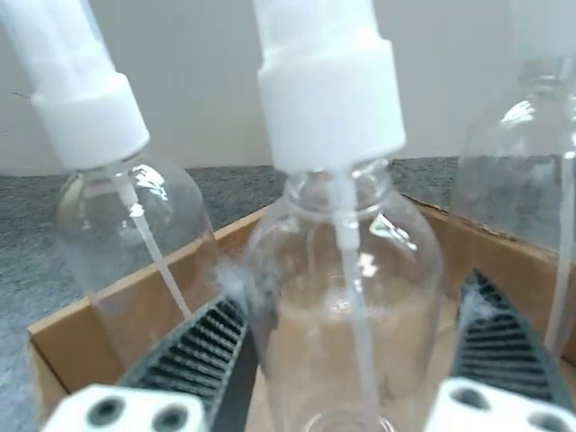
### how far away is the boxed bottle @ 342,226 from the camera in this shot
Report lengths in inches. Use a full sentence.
The distance from the camera to the boxed bottle @ 342,226 is 3.2 inches.

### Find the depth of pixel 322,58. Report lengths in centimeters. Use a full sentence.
Pixel 322,58 has a depth from the camera of 7.1 centimeters.

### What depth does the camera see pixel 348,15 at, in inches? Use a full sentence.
Pixel 348,15 lies at roughly 2.7 inches from the camera.

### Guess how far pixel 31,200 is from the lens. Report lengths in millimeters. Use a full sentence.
From the lens, pixel 31,200 is about 322 millimeters away.

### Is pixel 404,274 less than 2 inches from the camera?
No.

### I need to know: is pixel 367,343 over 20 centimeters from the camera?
No.

